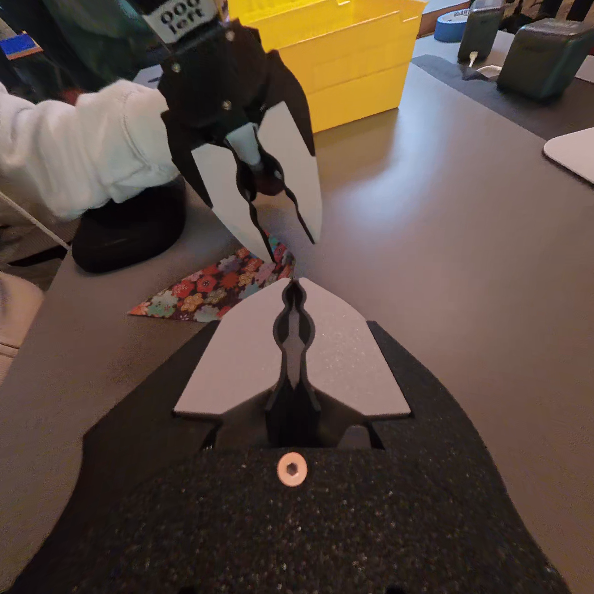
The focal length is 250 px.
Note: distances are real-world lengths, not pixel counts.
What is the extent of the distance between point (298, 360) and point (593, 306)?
202 mm

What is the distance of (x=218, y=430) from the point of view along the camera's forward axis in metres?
0.060

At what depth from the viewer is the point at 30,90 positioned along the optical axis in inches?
98.41

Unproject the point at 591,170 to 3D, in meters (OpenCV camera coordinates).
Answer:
(0.272, -0.117, 0.230)

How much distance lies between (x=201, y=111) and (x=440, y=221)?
21.4 centimetres

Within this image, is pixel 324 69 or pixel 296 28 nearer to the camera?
pixel 324 69

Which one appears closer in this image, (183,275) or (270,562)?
(270,562)

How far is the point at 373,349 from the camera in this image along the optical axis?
8.4 centimetres

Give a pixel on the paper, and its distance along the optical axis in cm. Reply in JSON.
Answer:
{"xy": [208, 295], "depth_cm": 22.9}

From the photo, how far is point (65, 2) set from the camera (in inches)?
24.69

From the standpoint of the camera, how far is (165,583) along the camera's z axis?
0.122ft

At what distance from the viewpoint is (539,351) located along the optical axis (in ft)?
0.516

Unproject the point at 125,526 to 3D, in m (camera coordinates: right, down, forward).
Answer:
(-0.029, 0.039, 0.042)

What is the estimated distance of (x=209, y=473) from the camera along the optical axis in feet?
0.161

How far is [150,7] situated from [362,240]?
19.8 cm

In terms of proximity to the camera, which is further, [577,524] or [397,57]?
[397,57]

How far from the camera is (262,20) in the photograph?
1.298ft

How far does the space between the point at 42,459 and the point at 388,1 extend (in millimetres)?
610

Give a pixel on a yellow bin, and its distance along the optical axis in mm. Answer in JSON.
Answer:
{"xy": [347, 64], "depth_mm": 308}
